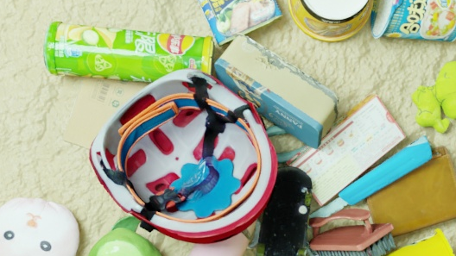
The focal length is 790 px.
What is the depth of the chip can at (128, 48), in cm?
105.3
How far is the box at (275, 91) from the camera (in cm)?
105.1
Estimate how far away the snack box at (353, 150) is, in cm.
110.3
